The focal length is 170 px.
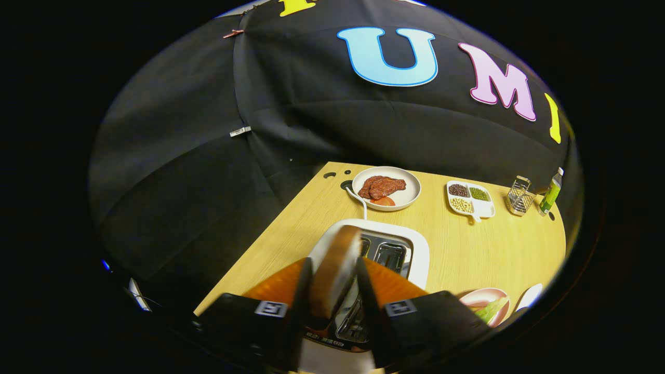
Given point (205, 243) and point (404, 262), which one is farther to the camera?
point (205, 243)

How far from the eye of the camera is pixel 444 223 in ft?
1.20

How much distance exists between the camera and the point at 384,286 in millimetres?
89

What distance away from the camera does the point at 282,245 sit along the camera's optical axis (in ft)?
1.26

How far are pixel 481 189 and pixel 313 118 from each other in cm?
69.5

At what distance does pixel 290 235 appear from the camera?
411 mm

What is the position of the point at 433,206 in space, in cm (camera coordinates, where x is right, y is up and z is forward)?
(26.9, -4.0, 42.3)

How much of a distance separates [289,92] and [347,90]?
24.8cm

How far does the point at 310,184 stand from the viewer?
2.003 ft

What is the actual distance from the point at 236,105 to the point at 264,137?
0.23m

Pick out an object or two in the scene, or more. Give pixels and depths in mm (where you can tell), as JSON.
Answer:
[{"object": "green bottle", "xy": [550, 192]}, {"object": "white toaster", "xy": [416, 244], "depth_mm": 153}, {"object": "wooden table", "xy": [468, 249], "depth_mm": 283}, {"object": "pink plate", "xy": [478, 297]}, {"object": "wire holder", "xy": [521, 196]}, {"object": "tomato slice", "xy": [383, 202], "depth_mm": 453}]

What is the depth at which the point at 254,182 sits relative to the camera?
75.4cm

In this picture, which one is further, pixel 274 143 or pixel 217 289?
pixel 274 143

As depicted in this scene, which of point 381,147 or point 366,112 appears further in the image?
point 381,147

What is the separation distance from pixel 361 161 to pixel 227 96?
0.69m

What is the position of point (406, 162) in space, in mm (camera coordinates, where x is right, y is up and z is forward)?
(267, 141, 613)

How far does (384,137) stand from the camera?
57.9cm

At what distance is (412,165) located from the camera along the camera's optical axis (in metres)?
0.61
